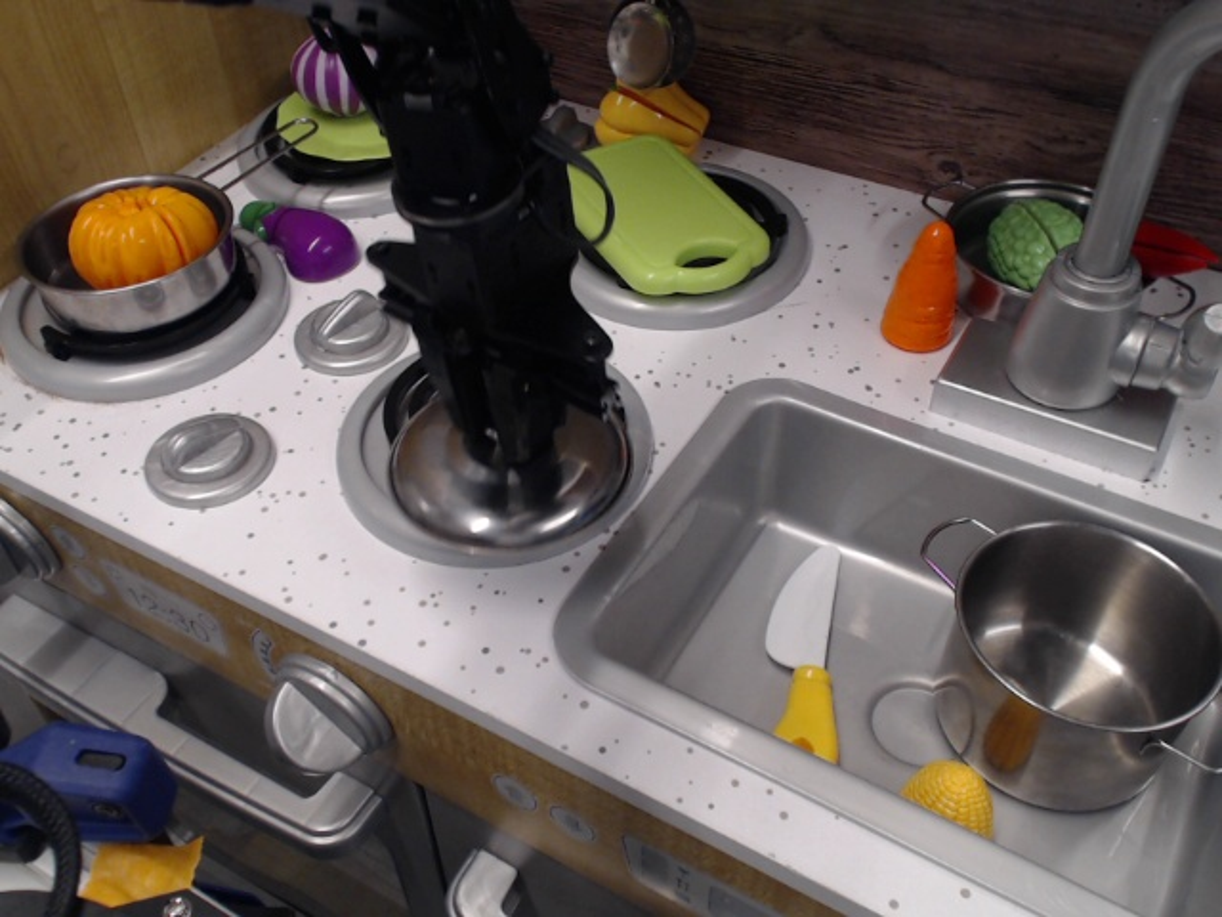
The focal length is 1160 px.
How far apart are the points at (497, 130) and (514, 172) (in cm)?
1.7
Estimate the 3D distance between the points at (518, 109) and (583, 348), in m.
0.073
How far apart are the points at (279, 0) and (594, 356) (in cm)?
13.5
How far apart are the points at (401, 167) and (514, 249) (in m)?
0.043
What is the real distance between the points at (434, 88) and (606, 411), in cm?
11.2
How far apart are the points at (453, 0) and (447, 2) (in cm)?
0.3
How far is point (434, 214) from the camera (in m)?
0.333
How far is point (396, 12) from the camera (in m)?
0.260
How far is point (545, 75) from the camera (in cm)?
33.8
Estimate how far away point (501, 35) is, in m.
0.305
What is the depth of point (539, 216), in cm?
36.1
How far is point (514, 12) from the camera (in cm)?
31.1
